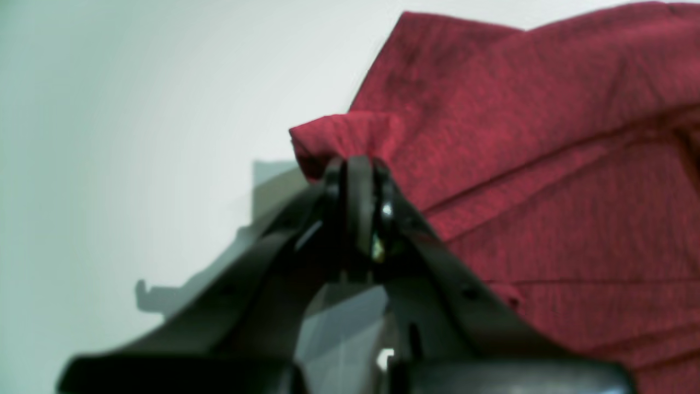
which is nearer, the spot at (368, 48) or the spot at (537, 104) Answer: The spot at (537, 104), it seems.
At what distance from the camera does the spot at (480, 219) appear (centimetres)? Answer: It's about 12.9 cm away.
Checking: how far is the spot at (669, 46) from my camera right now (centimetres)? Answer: Around 12.6 cm.
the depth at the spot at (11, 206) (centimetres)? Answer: Maybe 16.1 cm.
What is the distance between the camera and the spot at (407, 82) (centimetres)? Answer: The depth is 14.2 cm.
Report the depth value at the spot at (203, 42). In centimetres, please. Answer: Around 16.2 cm.
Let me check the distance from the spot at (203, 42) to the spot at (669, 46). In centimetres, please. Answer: Straight line: 22.4 cm.
